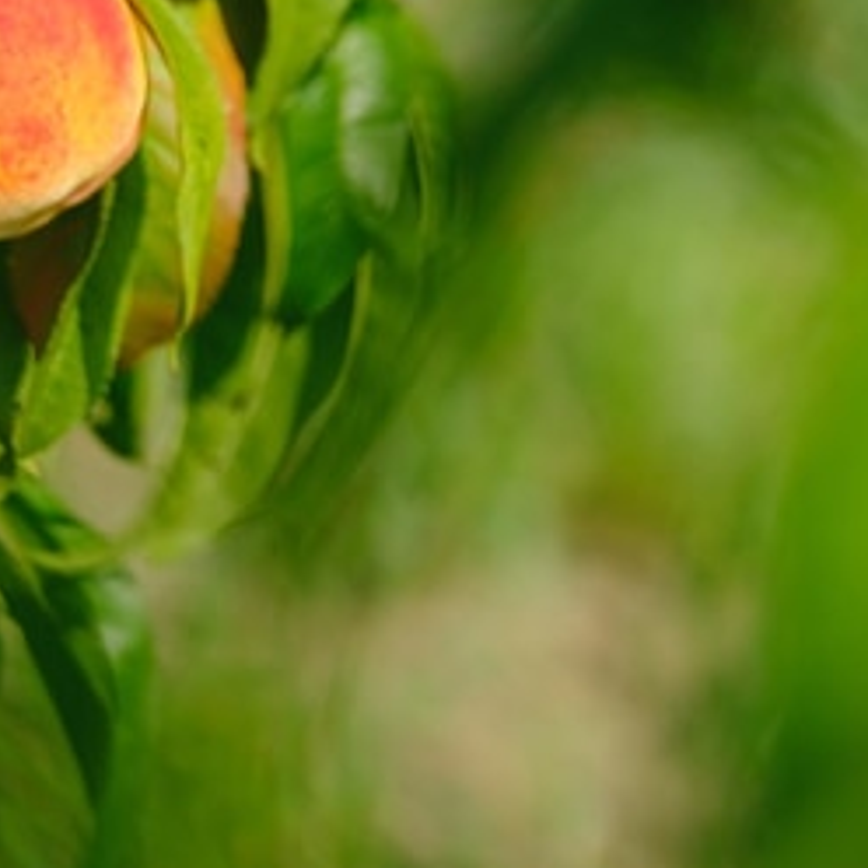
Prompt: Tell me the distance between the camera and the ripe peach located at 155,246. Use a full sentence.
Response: Seen from the camera, the ripe peach located at 155,246 lies at a depth of 91 centimetres.

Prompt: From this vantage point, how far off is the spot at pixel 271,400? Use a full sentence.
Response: The range from the camera to the spot at pixel 271,400 is 101 centimetres.

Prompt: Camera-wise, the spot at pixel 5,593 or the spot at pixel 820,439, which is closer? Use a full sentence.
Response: The nearer to the camera, of the spot at pixel 5,593 and the spot at pixel 820,439, is the spot at pixel 820,439.

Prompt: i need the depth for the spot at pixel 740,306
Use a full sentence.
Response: Measured from the camera, the spot at pixel 740,306 is 47 centimetres away.

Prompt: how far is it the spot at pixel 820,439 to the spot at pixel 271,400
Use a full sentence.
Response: Measured point to point, the spot at pixel 820,439 and the spot at pixel 271,400 are 55 centimetres apart.

